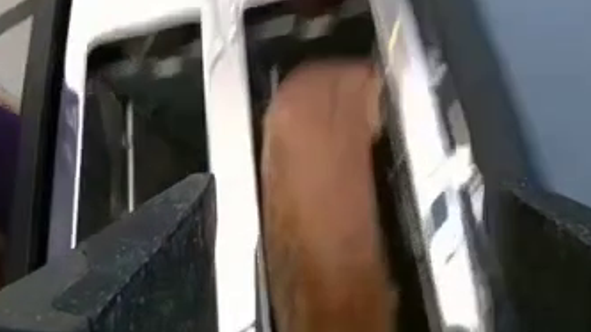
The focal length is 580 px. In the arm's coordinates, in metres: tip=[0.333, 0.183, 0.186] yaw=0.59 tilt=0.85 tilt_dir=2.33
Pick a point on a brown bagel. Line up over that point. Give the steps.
Brown bagel: at (327, 197)
Where the gripper would land: (360, 213)
Error right in the picture: about -0.007 m
Error up in the picture: about 0.004 m
Picture right, in the arm's axes = (cos(yaw), sin(yaw)) = (cos(0.59), sin(0.59)) = (0.831, 0.556)
Picture up, in the arm's axes = (-sin(yaw), cos(yaw)) = (-0.556, 0.831)
Move = error right * picture right + error up * picture up = -0.007 * (0.831, 0.556) + 0.004 * (-0.556, 0.831) = (-0.008, -0.001) m
Target = tip + move = (0.333, 0.183) + (-0.008, -0.001) = (0.325, 0.182) m
Distance to move = sqrt((-0.008)^2 + (-0.001)^2) = 0.008 m
Lined up already (within 0.02 m)? 0.008 < 0.02, so yes
